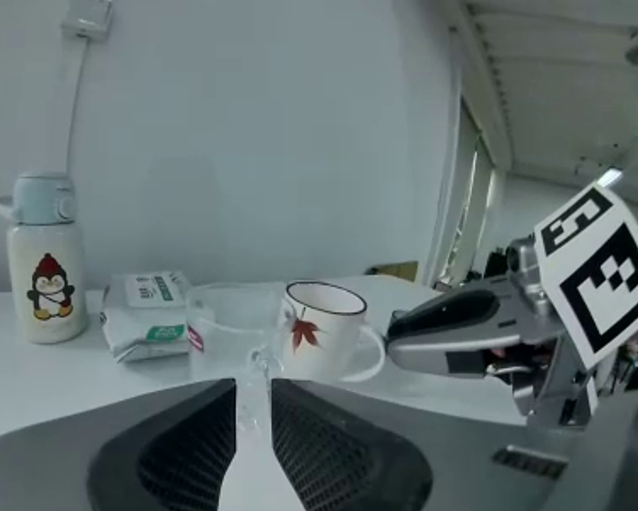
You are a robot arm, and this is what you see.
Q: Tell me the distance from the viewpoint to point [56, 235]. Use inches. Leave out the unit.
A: 6.3
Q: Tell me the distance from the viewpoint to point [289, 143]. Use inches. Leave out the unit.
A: 25.4
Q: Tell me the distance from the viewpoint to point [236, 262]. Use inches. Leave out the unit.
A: 23.9
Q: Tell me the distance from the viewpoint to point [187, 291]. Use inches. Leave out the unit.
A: 11.0
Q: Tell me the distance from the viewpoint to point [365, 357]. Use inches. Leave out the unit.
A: 12.6
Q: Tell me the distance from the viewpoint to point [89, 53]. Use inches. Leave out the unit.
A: 10.4
